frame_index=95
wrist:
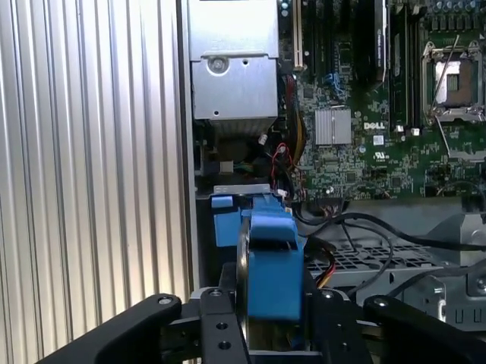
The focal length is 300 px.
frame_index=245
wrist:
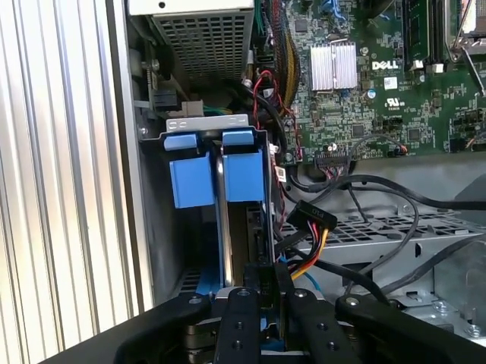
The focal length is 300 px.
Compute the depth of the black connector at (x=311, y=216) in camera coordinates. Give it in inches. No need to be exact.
6 inches
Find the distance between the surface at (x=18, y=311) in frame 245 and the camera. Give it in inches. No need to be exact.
13 inches
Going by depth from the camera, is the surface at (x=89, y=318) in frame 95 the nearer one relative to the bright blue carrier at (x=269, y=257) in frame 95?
no
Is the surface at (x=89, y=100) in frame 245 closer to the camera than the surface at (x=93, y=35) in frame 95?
yes
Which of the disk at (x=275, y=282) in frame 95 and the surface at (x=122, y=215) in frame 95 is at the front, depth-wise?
the disk at (x=275, y=282) in frame 95
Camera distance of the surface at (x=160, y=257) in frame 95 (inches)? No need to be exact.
16 inches
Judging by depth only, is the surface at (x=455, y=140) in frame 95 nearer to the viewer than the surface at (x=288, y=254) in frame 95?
no
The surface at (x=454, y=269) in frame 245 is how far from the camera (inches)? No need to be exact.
8 inches
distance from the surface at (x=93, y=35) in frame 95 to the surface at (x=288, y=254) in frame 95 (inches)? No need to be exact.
15 inches
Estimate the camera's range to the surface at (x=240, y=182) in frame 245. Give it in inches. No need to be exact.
6 inches
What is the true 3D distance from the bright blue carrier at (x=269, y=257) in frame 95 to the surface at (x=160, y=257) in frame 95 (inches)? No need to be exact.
12 inches
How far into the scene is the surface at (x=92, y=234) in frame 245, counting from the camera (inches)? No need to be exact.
13 inches
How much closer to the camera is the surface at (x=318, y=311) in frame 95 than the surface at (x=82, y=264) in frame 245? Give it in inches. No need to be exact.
9 inches
